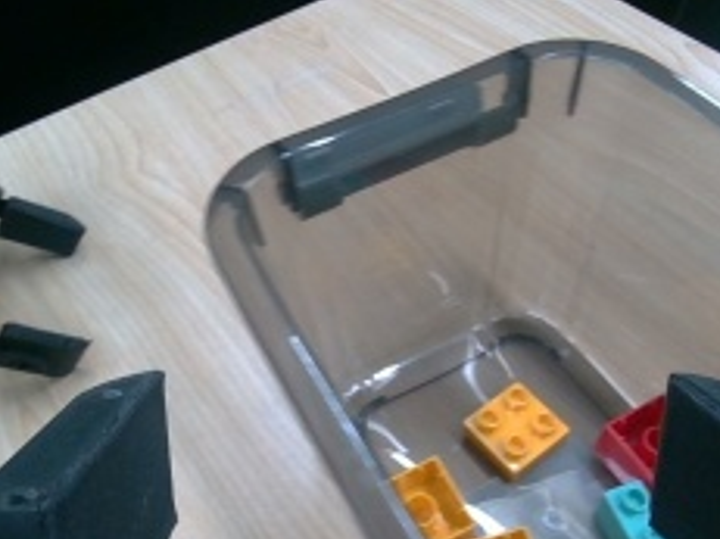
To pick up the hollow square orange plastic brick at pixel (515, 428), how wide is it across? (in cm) 3.2 cm
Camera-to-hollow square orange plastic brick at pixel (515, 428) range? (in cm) 28.3 cm
